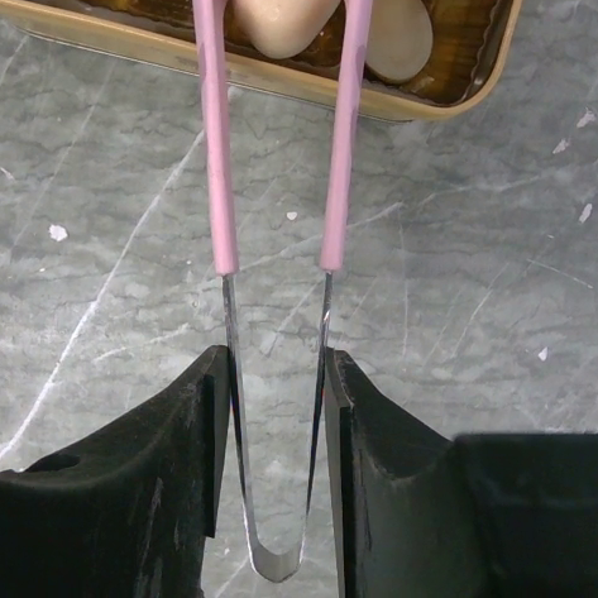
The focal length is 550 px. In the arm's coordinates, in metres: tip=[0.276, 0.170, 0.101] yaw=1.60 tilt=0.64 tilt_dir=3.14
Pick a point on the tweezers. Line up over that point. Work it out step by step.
Tweezers: at (214, 97)
Going straight down, the gripper lands at: (283, 285)
Offset right in the image ≈ -0.014 m
Offset up in the image ≈ 0.067 m
Image right, in the arm's axes = (cos(yaw), sin(yaw)) = (cos(1.60), sin(1.60)) = (-0.029, 1.000)
Image up, in the arm's axes = (-sin(yaw), cos(yaw)) = (-1.000, -0.029)
Move = offset right × image right + offset up × image up = -0.014 × (-0.029, 1.000) + 0.067 × (-1.000, -0.029) = (-0.067, -0.016) m
Target = tip + move = (0.276, 0.170) + (-0.067, -0.016) = (0.209, 0.154) m
Distance to move = √((-0.067)² + (-0.016)²) = 0.069 m
Lined up before moving (within 0.02 m)? 0.069 ≥ 0.02, so no
